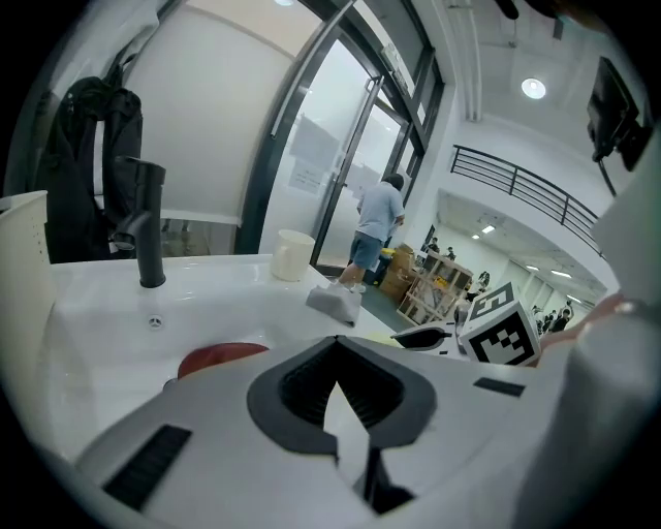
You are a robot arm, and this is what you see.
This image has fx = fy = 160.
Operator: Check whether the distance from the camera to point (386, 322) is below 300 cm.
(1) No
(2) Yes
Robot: 2
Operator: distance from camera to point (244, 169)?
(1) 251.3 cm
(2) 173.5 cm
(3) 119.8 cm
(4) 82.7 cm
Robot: 4
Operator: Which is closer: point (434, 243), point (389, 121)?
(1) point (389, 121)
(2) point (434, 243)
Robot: 1
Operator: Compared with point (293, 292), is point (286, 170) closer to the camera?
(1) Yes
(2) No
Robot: 2
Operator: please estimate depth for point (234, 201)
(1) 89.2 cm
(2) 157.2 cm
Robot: 1
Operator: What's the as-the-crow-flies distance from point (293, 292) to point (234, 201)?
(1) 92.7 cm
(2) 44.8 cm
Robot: 1
